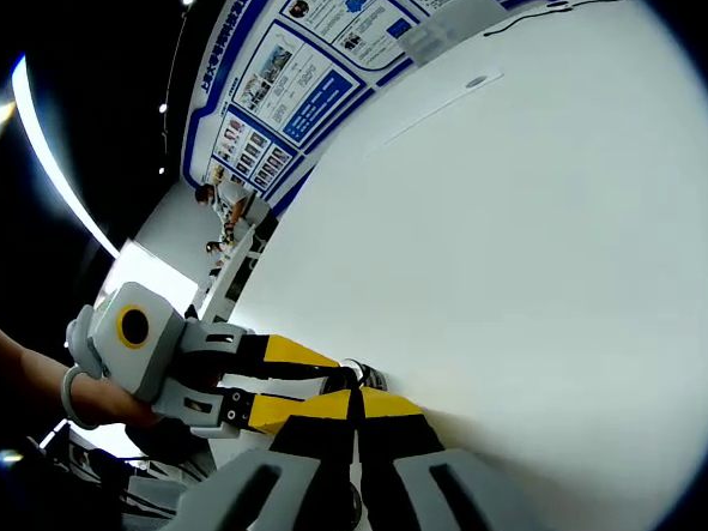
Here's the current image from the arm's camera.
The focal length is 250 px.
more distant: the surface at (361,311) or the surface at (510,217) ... The surface at (361,311)
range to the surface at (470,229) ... 154 mm
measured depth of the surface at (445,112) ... 300 mm
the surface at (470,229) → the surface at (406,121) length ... 330 mm
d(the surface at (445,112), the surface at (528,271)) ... 299 mm
